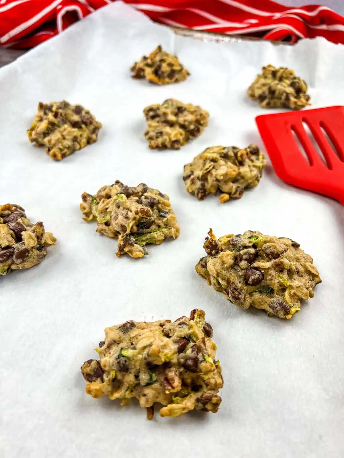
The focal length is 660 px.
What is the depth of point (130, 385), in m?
0.294
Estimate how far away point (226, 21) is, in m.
0.507
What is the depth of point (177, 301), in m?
0.335
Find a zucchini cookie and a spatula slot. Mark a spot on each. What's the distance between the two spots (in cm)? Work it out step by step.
Zucchini cookie: at (158, 365), depth ≈ 29.5 cm
Spatula slot: at (316, 144), depth ≈ 41.6 cm
Offset in the image plane ≈ 14.9 cm
Depth offset = 41.6 − 29.5 = 12.1 cm
Total distance = √(offset in the image plane² + depth offset²) = √(14.9² + 12.1²) = 19.2 cm
